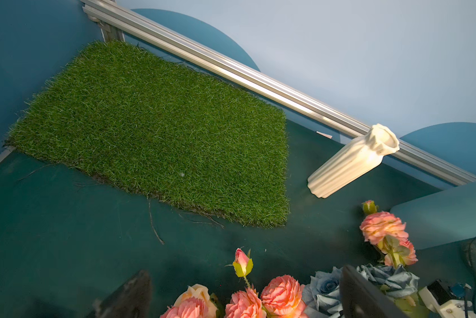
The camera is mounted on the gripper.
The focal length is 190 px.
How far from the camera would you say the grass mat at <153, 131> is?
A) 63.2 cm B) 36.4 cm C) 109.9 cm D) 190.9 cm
B
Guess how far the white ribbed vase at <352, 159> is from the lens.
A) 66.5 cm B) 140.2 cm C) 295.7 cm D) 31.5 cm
D
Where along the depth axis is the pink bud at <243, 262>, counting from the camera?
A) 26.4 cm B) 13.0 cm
A
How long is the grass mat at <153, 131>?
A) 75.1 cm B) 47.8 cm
B
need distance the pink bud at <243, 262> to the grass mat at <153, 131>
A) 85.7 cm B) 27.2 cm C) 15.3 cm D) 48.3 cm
B
